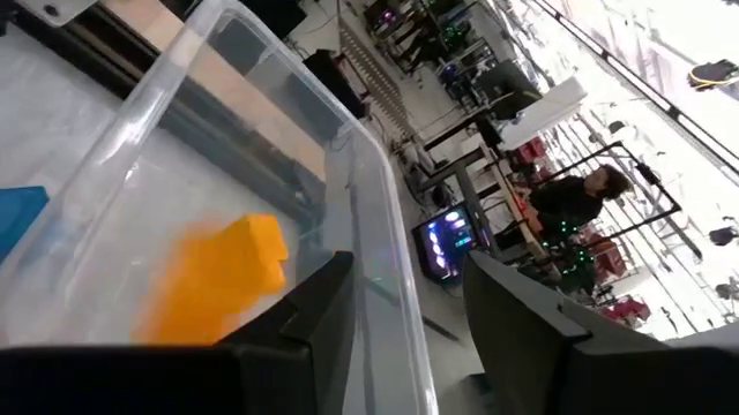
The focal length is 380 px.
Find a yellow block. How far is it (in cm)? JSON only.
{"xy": [221, 277], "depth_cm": 28.5}
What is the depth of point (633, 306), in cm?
375.2
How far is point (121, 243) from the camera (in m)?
0.260
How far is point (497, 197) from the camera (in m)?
3.480
